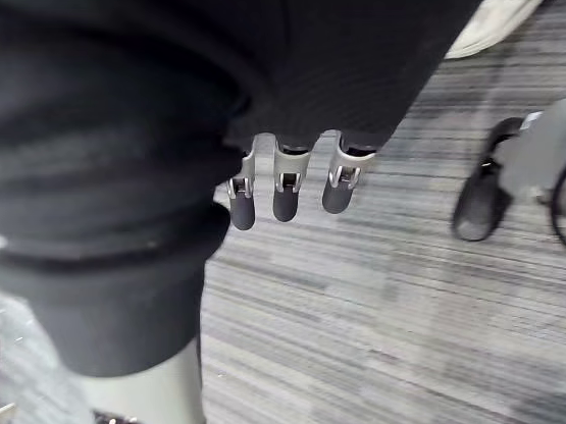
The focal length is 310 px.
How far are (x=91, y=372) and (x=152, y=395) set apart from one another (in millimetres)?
14

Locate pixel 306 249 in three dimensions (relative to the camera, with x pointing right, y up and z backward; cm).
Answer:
(5.0, -8.1, -65.9)

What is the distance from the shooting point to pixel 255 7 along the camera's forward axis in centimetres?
4.5

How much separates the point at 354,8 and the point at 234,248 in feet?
2.36

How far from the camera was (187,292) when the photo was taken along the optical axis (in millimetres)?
65

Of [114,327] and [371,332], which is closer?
[114,327]

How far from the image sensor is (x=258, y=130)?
0.07 metres

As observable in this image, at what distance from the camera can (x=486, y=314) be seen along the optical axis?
0.53 metres

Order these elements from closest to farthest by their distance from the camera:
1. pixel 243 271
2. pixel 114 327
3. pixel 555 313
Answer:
pixel 114 327
pixel 555 313
pixel 243 271

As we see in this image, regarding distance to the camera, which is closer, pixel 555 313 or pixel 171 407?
pixel 171 407

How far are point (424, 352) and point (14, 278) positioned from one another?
25.79 inches

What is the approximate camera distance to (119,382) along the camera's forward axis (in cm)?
6.2

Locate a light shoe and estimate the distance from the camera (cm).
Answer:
[505, 12], 44.9 cm

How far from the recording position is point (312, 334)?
2.174 feet

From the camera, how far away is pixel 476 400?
0.54 metres

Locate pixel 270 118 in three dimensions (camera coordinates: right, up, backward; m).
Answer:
(-0.003, 0.021, -0.070)

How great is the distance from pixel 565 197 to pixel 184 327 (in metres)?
0.34

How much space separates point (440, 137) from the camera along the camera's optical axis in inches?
21.44
